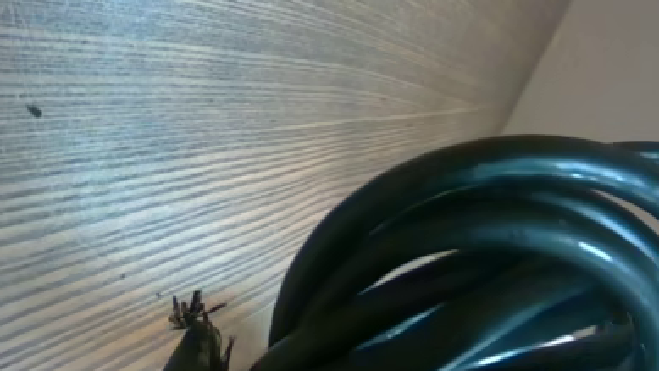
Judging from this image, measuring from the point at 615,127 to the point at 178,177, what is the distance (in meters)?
0.745

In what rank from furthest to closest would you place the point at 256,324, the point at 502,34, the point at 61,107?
the point at 502,34 > the point at 256,324 > the point at 61,107

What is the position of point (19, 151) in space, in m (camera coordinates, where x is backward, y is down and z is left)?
(-0.149, -0.010, 0.090)

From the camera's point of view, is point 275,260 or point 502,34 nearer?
point 275,260

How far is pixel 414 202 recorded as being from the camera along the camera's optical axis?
0.286ft

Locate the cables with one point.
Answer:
(531, 293)

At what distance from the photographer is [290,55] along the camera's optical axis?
0.807 feet

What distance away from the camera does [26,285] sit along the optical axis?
7.00 inches

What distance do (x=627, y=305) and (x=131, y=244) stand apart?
180mm

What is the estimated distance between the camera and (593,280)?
8.4 cm

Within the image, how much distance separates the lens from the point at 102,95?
0.539 ft

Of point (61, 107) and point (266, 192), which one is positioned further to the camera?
point (266, 192)

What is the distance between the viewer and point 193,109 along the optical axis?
0.207m

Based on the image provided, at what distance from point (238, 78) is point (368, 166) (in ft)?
0.691

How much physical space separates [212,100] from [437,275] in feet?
0.494

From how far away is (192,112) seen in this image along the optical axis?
207 mm

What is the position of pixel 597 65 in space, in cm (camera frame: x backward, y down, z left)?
(-80.2, -16.8, -36.8)

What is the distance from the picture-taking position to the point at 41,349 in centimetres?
20.2
